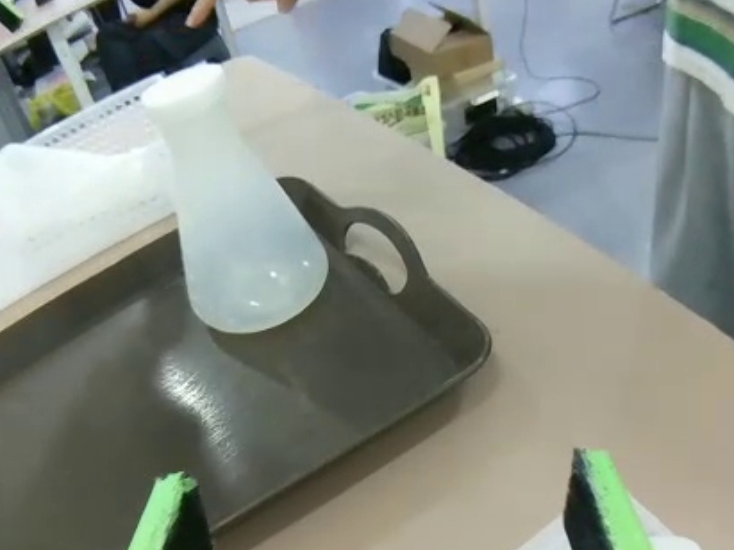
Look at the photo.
[request] Compute the depth of the point at x=327, y=200 in camera coordinates.
[A] 0.509 metres
[B] 0.231 metres
[reply] [A] 0.509 metres
[request] how far away is the point at x=202, y=374 from the camera in this shot
[A] 0.881 metres
[B] 0.431 metres
[reply] [B] 0.431 metres
[request] If you measured straight from the point at x=202, y=374 to the point at x=508, y=113 with a ruler, what would you get?
[A] 2.006 metres
[B] 1.235 metres
[reply] [A] 2.006 metres
[request] distance from camera to the point at x=515, y=70?
[A] 2.697 metres
[B] 1.417 metres
[C] 0.745 metres
[reply] [A] 2.697 metres
[request] The point at x=124, y=433 is how far from the camera?
[A] 0.402 metres
[B] 1.643 metres
[C] 0.813 metres
[D] 3.321 metres
[reply] [A] 0.402 metres
[request] Which would the camera see as farther away: the point at x=302, y=47 or the point at x=508, y=113?
[A] the point at x=302, y=47
[B] the point at x=508, y=113
[reply] [A] the point at x=302, y=47
[request] What's the z-distance of the point at x=500, y=315 from the camera?
[A] 0.232 metres
[B] 0.740 metres
[C] 1.322 metres
[D] 0.415 metres
[reply] [D] 0.415 metres
[request] Please estimate how far the point at x=515, y=70 lies from the point at x=124, y=433.
[A] 4.155 metres
[B] 2.630 metres
[reply] [B] 2.630 metres
